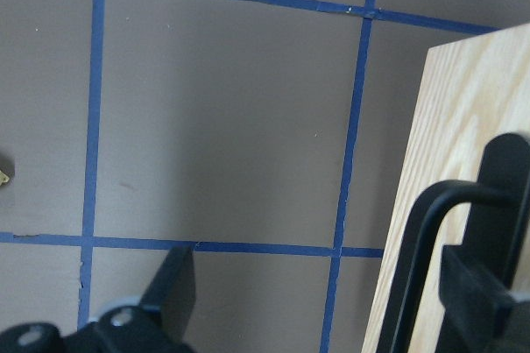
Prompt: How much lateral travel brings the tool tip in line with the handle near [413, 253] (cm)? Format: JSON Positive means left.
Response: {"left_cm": -3.6}

